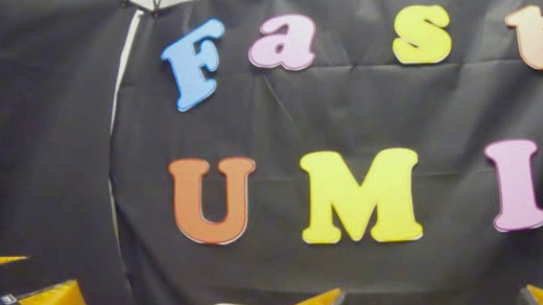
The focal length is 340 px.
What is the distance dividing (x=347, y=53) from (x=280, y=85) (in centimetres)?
24.9

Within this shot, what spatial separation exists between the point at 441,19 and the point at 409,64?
23.1cm

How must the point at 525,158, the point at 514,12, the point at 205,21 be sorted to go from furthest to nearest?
the point at 205,21 > the point at 514,12 > the point at 525,158

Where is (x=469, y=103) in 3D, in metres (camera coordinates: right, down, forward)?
(0.575, -0.173, 0.864)

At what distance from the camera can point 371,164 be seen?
959 millimetres

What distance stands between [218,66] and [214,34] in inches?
5.92

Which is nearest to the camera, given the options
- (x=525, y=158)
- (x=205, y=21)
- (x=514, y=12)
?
(x=525, y=158)

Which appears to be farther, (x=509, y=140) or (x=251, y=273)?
(x=251, y=273)

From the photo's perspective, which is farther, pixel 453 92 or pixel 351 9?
pixel 351 9

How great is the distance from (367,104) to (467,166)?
37.3cm

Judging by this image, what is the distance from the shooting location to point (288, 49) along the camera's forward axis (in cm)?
112.0

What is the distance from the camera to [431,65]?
941 millimetres

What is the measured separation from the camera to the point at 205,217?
1.063m

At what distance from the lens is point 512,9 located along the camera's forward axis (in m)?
0.858

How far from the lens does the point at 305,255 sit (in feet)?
3.193

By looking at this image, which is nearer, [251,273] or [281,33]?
[251,273]

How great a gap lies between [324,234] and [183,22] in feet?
3.378

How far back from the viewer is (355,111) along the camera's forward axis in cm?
100.8

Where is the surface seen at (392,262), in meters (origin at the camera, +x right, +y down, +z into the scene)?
(0.328, 0.365, 0.883)

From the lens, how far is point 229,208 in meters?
1.053

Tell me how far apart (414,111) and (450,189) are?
291 millimetres

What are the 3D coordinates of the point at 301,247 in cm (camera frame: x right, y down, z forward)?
(7.5, 31.7, 98.1)

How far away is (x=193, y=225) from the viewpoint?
1061 millimetres
